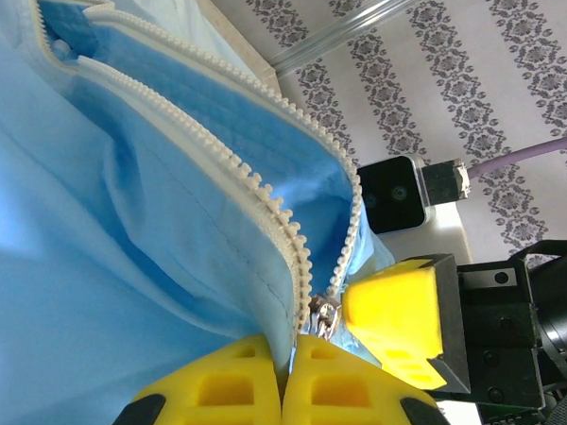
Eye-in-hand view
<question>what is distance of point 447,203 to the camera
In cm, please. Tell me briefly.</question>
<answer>Looks like 21.3 centimeters.</answer>
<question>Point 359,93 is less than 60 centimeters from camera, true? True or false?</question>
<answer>False</answer>
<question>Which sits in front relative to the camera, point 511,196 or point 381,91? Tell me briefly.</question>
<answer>Pretty sure it's point 511,196.</answer>
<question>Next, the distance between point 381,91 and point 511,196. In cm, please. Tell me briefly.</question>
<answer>My estimate is 33.2 centimeters.</answer>
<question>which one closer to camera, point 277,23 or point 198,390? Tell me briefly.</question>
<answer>Closer: point 198,390</answer>
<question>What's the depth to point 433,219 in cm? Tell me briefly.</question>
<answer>Somewhere near 21.7 centimeters.</answer>
